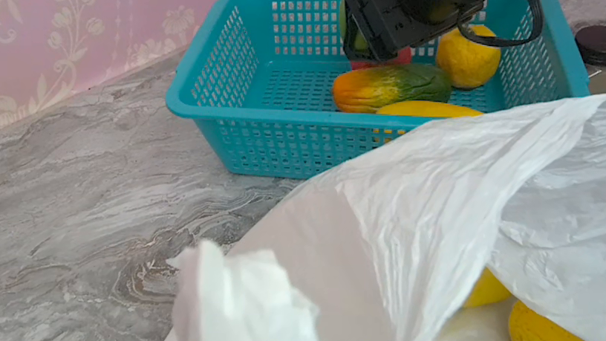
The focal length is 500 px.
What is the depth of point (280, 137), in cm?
45.2
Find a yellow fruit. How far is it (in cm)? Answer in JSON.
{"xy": [469, 60], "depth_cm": 53.6}
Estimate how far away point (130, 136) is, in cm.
60.0
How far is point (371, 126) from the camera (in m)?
0.40
